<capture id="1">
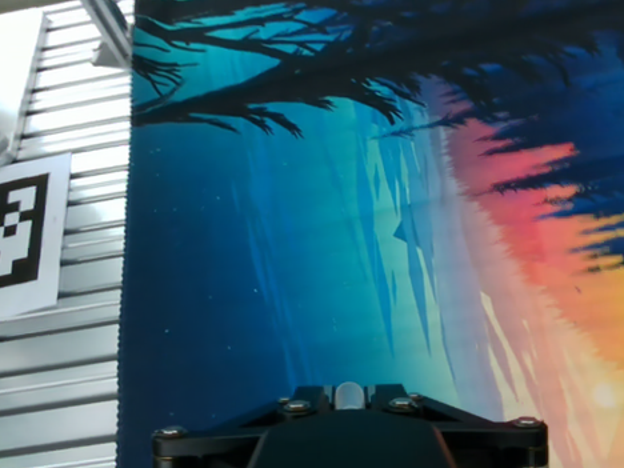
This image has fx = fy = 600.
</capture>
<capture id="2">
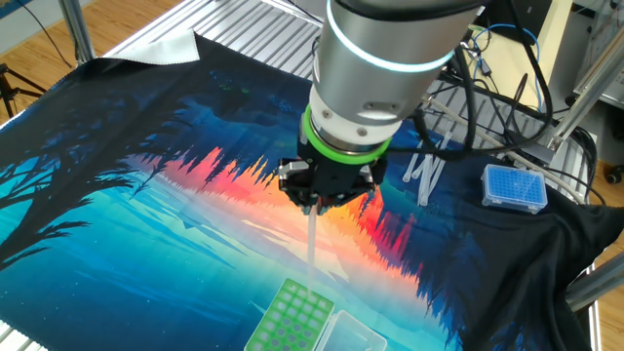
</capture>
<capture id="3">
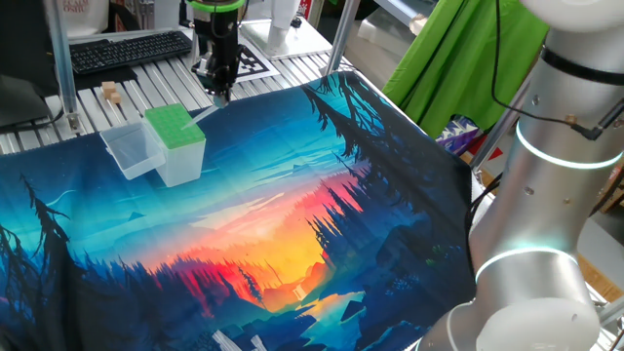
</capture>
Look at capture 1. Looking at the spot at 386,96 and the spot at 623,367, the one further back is the spot at 386,96.
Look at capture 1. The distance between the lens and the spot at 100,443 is 575 millimeters.
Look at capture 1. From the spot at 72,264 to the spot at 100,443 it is 207 millimeters.
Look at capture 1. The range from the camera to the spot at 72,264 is 687 millimeters.
